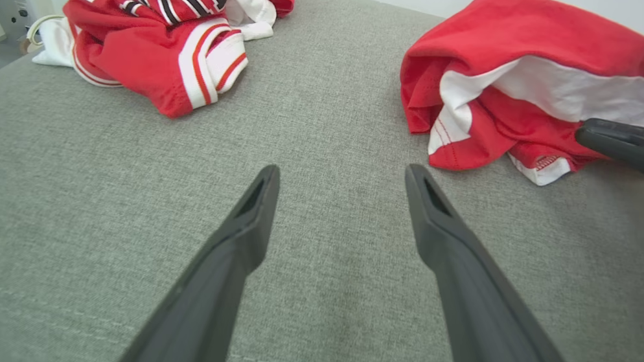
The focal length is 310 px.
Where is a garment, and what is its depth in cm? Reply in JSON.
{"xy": [538, 42], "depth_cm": 16.2}
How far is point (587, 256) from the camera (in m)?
0.170
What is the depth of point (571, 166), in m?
0.197
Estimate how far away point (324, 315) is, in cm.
14.0
